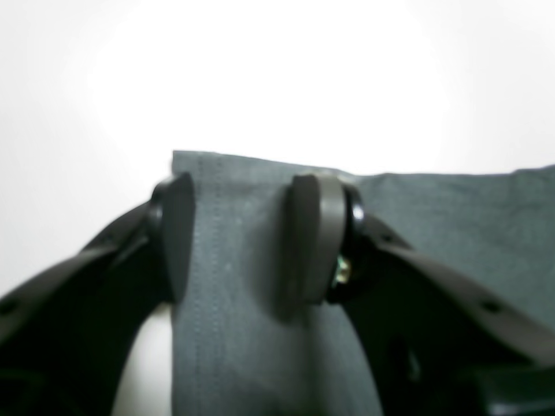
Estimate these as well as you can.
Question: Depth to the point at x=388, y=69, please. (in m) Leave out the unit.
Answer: 0.137

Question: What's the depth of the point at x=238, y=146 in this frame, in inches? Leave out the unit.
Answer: 4.9

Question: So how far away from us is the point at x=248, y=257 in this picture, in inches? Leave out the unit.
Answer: 4.7

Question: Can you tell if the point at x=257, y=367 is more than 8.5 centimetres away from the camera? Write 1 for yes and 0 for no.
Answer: 1

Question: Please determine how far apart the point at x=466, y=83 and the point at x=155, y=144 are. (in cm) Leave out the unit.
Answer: 13.3

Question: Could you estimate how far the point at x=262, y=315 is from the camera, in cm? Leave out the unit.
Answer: 11.9

